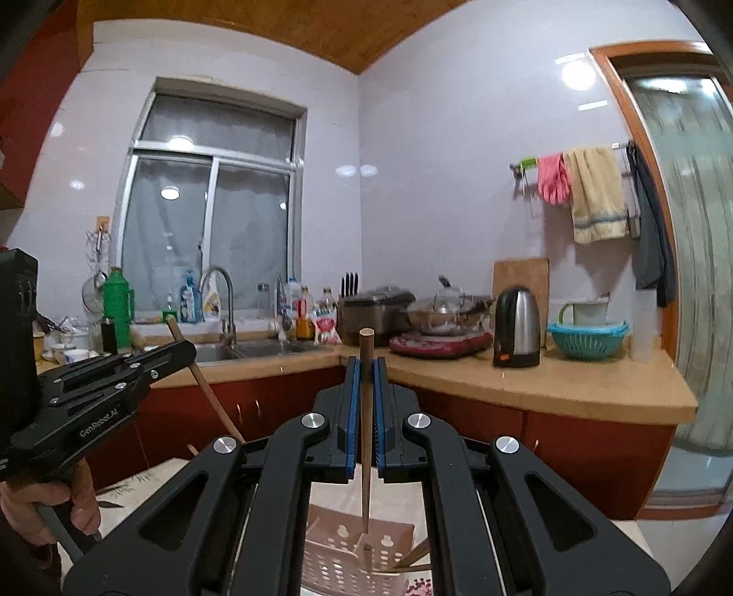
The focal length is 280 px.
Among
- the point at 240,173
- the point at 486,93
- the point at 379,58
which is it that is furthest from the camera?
the point at 379,58

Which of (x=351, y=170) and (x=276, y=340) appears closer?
(x=276, y=340)

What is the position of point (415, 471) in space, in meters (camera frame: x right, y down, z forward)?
(0.013, 0.047, 0.065)

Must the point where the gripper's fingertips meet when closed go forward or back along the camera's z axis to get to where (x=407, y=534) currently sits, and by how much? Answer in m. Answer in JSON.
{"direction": "forward", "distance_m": 0.105}

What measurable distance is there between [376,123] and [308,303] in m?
1.363

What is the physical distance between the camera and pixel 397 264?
1616 mm

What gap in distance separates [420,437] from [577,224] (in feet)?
3.554

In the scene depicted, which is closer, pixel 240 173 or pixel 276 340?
pixel 276 340

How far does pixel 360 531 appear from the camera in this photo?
25.7 cm

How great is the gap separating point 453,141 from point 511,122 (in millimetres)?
346

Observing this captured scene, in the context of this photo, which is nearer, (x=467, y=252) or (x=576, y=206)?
(x=576, y=206)

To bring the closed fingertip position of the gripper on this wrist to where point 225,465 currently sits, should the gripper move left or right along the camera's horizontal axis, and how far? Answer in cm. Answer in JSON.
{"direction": "left", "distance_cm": 3.7}

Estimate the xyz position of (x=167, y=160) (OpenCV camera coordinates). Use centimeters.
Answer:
(-119.8, -81.1, 123.2)

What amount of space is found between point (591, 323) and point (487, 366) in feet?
1.242

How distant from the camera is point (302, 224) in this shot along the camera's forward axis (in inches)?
63.44

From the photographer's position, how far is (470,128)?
1.191 m

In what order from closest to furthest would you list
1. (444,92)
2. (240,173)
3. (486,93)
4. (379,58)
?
(486,93) < (444,92) < (240,173) < (379,58)

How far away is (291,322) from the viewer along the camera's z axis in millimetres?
1402

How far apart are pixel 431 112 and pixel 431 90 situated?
0.589 feet

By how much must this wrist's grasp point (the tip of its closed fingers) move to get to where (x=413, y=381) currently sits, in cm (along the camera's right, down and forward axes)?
(13.0, 20.6, 63.7)

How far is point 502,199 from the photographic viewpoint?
1.099 metres

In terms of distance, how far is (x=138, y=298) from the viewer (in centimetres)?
117.8

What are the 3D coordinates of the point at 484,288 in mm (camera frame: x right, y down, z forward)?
(524, -32, 1196)

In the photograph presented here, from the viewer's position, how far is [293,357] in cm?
99.5

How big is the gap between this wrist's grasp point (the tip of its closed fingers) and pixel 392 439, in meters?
0.056

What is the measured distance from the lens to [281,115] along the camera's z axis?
1669mm

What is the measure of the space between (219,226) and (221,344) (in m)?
0.724
